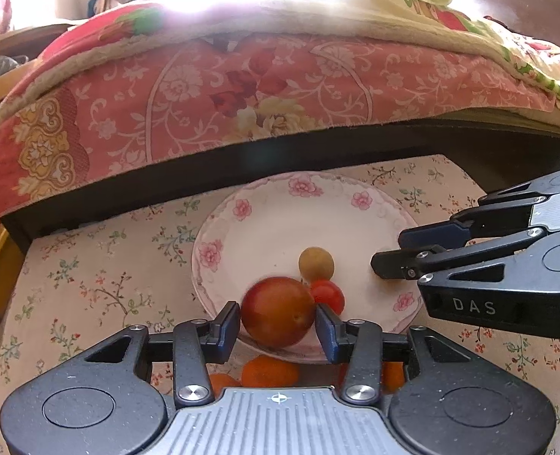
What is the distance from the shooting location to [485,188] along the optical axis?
455 millimetres

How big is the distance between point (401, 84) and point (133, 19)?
30.6 centimetres

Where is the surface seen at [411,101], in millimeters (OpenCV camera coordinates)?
(161, -157, 300)

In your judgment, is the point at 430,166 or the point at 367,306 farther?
the point at 430,166

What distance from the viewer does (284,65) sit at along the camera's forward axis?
0.857 feet

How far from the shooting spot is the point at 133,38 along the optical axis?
20.3 centimetres

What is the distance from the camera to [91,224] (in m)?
0.281

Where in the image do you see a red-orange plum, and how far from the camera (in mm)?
(278, 312), 134 mm

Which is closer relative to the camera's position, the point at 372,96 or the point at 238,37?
the point at 238,37

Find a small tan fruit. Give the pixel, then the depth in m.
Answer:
(316, 263), 0.203 m

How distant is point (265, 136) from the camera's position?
288mm

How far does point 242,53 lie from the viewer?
0.248 metres

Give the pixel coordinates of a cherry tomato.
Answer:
(327,295)

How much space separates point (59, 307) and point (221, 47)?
29.8cm

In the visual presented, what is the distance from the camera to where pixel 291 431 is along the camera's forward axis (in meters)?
0.044

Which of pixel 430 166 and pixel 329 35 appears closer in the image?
pixel 329 35

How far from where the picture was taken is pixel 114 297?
0.697ft

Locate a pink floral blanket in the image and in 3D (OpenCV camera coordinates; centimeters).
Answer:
(242, 82), at (-3.8, -14.8, 26.0)

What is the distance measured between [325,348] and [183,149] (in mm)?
240

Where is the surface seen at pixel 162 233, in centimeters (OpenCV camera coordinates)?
(-11.8, 0.5, 26.9)

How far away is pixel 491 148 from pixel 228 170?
0.450 m
